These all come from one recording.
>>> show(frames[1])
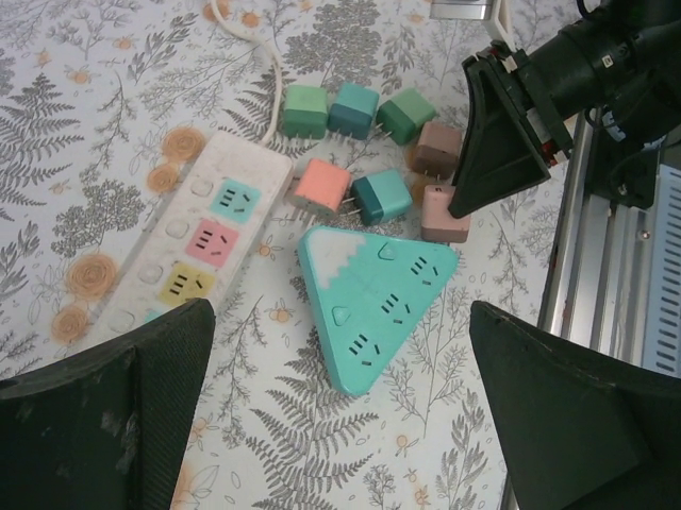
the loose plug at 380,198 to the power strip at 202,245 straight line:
158 millimetres
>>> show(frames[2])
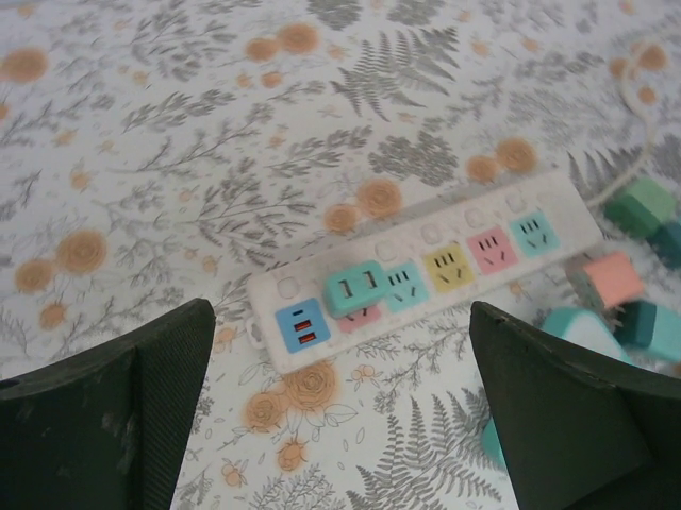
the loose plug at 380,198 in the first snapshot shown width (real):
49 millimetres
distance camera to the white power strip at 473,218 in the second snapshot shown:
354 millimetres
